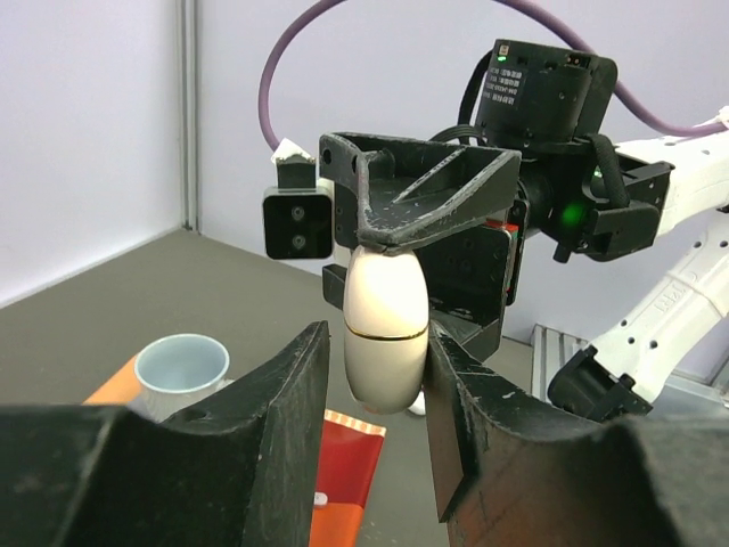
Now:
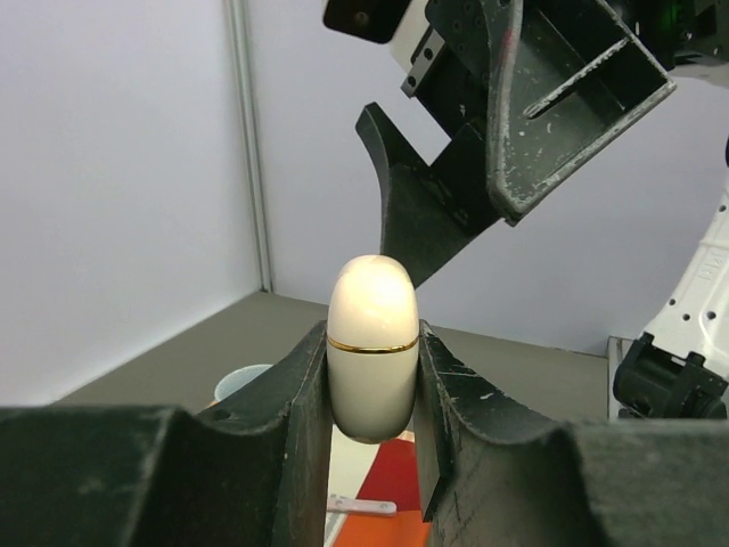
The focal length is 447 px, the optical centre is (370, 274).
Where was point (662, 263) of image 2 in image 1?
[597, 264]
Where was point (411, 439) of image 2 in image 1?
[345, 422]
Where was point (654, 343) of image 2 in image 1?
[595, 357]
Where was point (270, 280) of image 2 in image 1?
[196, 217]
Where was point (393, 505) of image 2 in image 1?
[324, 496]
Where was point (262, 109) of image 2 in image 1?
[206, 19]
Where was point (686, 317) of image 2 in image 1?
[631, 340]
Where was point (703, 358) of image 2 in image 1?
[633, 382]
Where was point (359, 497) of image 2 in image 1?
hidden
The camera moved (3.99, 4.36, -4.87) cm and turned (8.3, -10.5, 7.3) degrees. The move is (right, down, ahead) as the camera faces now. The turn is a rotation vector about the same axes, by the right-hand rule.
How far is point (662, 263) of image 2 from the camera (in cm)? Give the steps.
Match in image 1: (597, 264)
Lens distortion: small
Corrected for the turn = (597, 264) rotated by (-8.3, 10.5, -7.3) degrees = (713, 294)
Parallax in x = 713 − 662 = 51 px
Pixels from centre = 713 − 370 = 343 px
Depth = (focal length × move right − pixels from centre × move ahead) ÷ parallax = (447 × 3.99 − 343 × (-4.87)) ÷ 51 = (1783.53 − (-1670.41)) ÷ 51 = 3453.94 ÷ 51 = 67.7 cm
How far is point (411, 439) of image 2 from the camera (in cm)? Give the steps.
Match in image 1: (345, 422)
Lens distortion: small
Corrected for the turn = (345, 422) rotated by (-8.3, 10.5, -7.3) degrees = (453, 497)
Parallax in y = 497 − 439 = 58 px
Pixels from centre = 497 − 274 = 223 px
Depth = (focal length × move down − pixels from centre × move ahead) ÷ parallax = (447 × 4.36 − 223 × (-4.87)) ÷ 58 = (1948.92 − (-1086.01)) ÷ 58 = 3034.93 ÷ 58 = 52.3 cm
